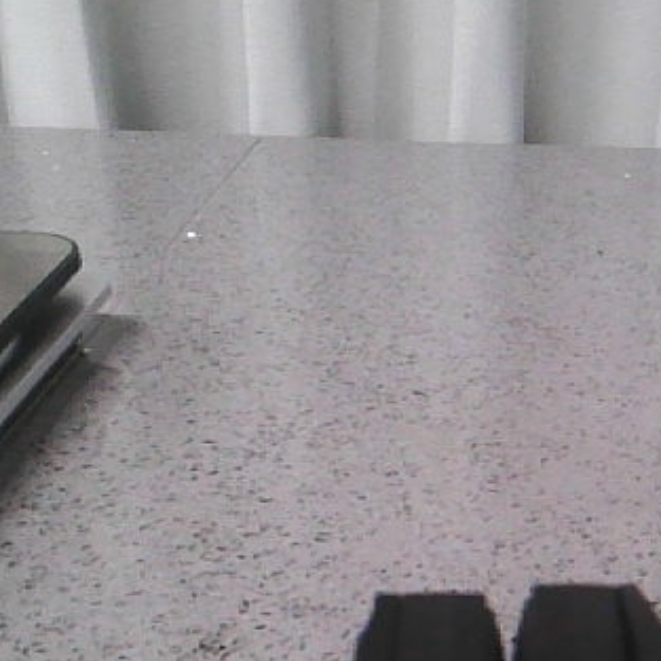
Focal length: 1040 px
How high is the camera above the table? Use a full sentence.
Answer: The lens's height over the table is 16cm.
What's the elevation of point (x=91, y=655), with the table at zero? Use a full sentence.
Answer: Measured up from the table, point (x=91, y=655) is at 0cm.
